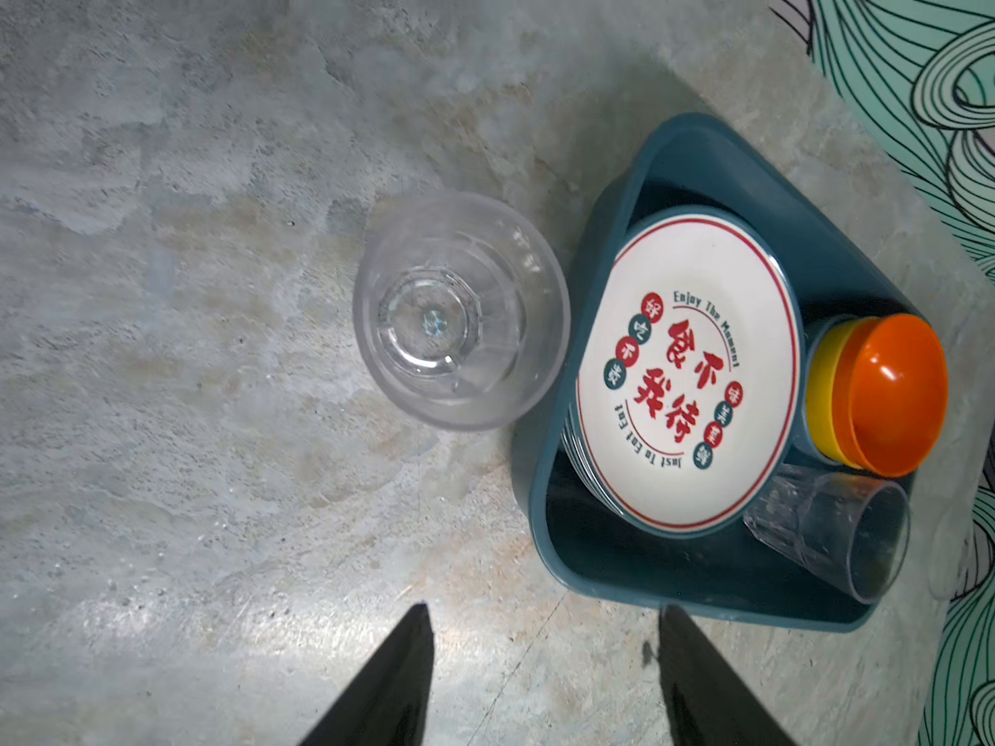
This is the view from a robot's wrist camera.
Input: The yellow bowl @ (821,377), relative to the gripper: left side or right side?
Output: Right
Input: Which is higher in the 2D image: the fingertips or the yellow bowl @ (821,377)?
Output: The yellow bowl @ (821,377)
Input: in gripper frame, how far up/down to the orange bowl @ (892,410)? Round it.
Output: Down 0.08 meters
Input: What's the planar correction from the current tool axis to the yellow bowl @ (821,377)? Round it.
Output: Right 0.21 meters, down 0.05 meters
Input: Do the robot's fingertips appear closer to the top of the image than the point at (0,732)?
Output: Yes
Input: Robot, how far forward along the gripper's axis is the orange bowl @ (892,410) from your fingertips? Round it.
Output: 0.23 meters
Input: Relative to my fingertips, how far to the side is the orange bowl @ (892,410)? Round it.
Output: Right 0.29 meters
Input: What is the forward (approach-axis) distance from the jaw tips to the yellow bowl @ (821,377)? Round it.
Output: 0.22 meters
